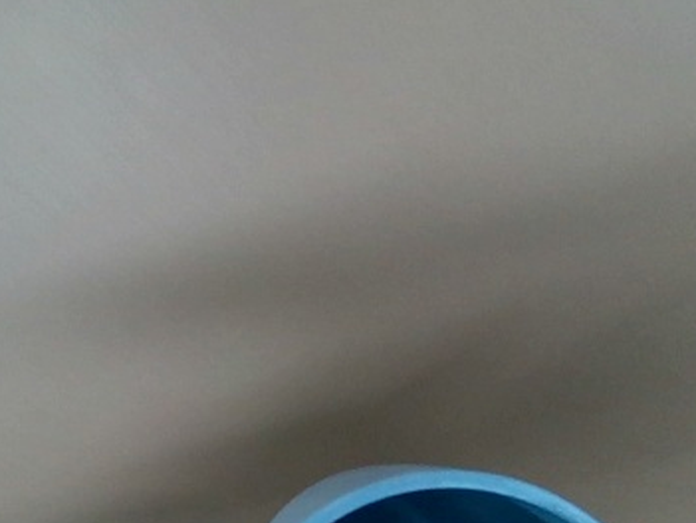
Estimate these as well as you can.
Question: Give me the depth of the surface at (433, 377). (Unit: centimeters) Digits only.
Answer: 31.0

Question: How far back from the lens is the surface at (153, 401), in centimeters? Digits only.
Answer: 28.5

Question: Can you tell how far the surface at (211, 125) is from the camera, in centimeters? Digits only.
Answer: 28.1

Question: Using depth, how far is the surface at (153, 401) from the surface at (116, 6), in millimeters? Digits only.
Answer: 143

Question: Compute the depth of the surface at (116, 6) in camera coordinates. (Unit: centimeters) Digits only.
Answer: 27.1

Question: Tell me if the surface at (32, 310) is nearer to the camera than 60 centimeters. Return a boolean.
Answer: true

